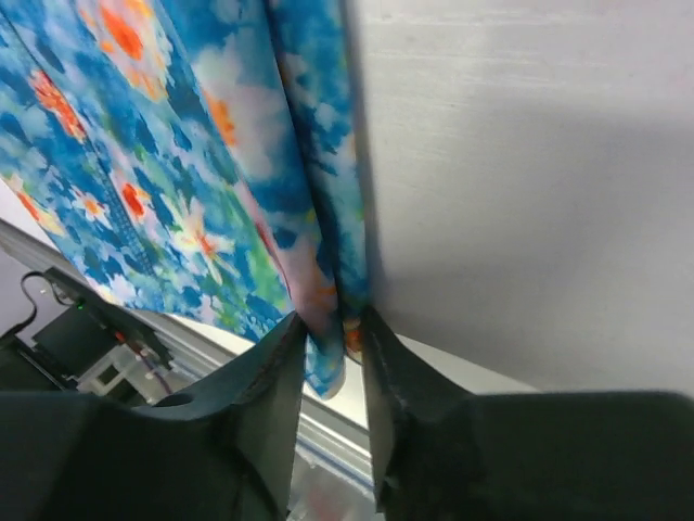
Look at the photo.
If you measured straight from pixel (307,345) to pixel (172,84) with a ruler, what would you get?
~86 mm
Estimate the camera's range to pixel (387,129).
~89 mm
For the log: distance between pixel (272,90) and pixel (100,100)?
~79 mm
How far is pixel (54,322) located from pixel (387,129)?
~469 mm
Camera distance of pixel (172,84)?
~110 mm
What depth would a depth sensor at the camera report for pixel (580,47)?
~63 mm
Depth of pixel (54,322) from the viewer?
~432 mm
